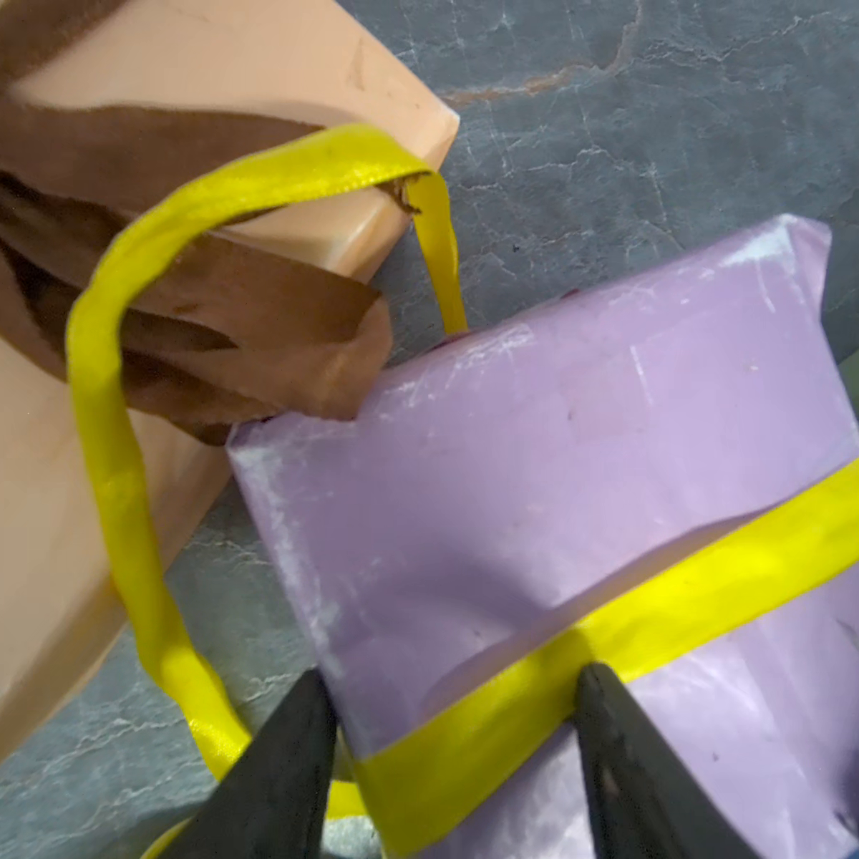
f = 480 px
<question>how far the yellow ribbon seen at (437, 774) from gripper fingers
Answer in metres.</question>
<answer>0.015 metres</answer>
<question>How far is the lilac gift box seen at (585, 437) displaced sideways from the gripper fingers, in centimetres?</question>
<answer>2.7 centimetres right</answer>
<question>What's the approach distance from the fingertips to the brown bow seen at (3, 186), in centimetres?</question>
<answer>3.0 centimetres</answer>
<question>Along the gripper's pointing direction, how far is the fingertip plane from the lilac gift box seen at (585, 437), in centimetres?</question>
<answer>1.9 centimetres</answer>
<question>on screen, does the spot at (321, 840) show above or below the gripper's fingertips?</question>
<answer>Below</answer>
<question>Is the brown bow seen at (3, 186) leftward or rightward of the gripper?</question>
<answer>Left</answer>
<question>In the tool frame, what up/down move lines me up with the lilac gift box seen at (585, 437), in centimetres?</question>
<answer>4.4 centimetres up</answer>
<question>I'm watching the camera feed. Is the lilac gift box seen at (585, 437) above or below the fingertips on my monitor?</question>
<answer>Above</answer>
